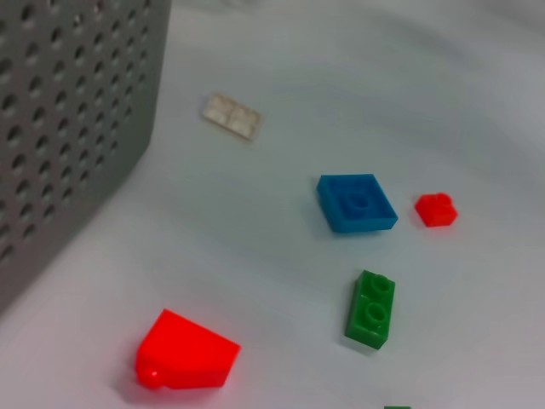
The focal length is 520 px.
Of the pair the red wedge near (186,351) and the blue plate near (356,202), the one farther out is the blue plate.
From the lens, the pale block near (231,116) is about 29.1 cm away.
